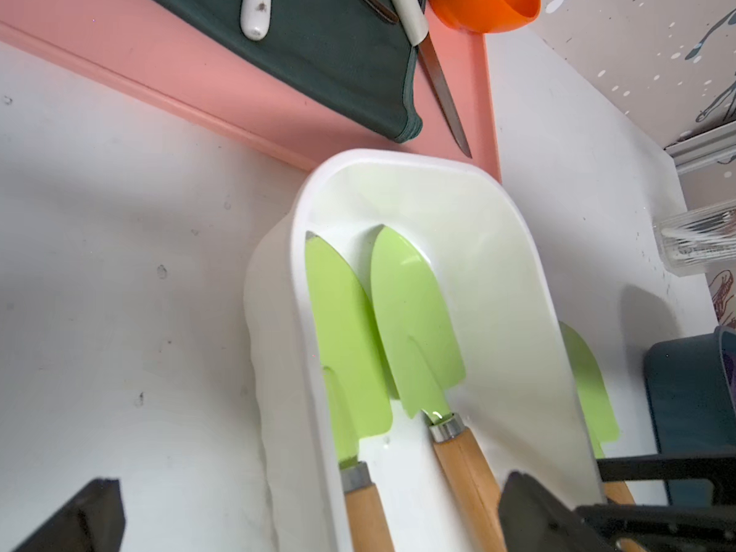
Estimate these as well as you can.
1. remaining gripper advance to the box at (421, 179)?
12.7 centimeters.
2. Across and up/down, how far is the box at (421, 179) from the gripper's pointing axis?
Right 5.1 centimeters, then up 3.1 centimeters.
